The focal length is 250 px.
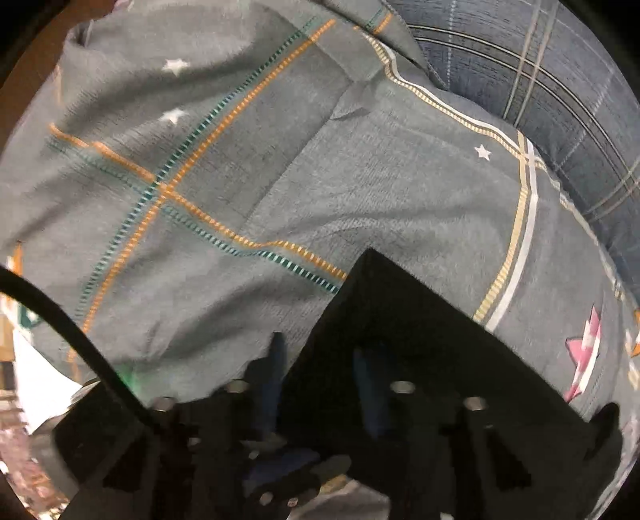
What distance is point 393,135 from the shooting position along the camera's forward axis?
15.9 centimetres

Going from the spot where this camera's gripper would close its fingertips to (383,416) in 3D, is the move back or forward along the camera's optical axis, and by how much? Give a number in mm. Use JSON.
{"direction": "back", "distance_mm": 65}

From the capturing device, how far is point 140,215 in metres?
0.122

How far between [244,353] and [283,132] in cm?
14.9

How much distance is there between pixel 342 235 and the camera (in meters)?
0.145

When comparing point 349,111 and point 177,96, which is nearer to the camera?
point 177,96

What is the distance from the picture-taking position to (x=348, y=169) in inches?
6.05

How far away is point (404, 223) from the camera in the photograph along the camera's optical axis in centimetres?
14.4

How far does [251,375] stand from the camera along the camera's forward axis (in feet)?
0.286

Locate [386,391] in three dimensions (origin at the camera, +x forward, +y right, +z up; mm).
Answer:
(74, 23, -39)

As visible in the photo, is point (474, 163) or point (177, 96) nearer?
point (177, 96)

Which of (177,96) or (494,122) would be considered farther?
(494,122)

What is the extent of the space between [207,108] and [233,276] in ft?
0.358

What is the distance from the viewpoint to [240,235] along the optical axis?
0.149 meters

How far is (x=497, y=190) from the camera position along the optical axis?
0.469 ft

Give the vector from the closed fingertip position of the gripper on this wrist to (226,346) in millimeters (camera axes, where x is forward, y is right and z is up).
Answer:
(10, -57, -7)

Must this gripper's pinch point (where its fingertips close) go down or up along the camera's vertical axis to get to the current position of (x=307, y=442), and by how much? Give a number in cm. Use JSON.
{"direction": "down", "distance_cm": 5.5}

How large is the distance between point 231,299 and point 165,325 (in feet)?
0.157

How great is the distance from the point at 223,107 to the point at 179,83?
35mm

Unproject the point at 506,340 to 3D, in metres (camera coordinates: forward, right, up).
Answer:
(0.118, 0.120, -0.041)

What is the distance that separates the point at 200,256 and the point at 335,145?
12.0cm

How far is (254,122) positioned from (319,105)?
2.04 inches

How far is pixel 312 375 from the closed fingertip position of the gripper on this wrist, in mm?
18

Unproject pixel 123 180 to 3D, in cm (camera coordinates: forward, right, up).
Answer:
(10.7, -11.9, 5.8)

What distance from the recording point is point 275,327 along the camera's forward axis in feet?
0.457
